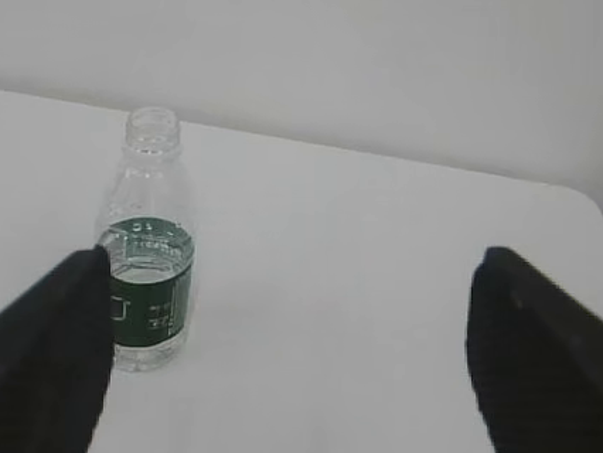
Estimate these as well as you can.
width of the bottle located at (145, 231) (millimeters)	53
